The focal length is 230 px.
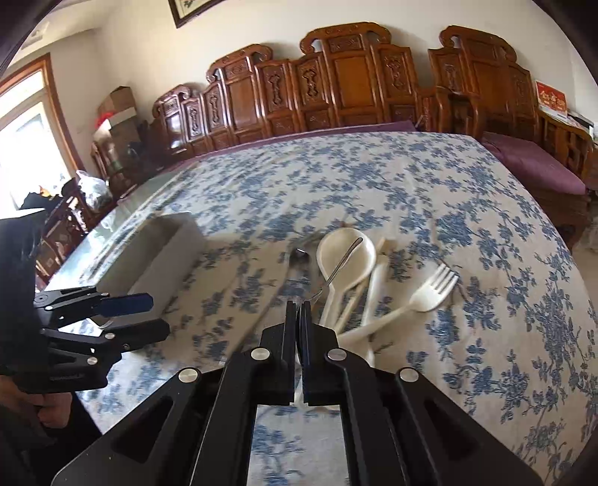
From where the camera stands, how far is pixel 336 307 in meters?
0.19

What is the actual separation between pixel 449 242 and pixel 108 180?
2077mm

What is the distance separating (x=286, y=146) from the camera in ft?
2.04

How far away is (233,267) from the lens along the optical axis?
0.900ft

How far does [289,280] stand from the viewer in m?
0.24

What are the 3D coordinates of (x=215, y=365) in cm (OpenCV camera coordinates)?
(-7.4, 10.1, 17.9)

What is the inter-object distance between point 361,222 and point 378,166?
0.601 ft

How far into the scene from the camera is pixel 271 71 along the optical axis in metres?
1.07

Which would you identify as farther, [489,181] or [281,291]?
[489,181]

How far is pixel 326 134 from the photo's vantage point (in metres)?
1.04

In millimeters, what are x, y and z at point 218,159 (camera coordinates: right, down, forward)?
(-275, -321, 721)

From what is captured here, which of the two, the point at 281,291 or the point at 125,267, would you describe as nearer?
the point at 281,291

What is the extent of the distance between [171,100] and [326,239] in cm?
196.4

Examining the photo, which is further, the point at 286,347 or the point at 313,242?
the point at 313,242

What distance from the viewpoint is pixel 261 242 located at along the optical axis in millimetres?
298

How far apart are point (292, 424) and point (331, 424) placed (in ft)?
0.09

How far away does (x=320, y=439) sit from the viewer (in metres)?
0.12
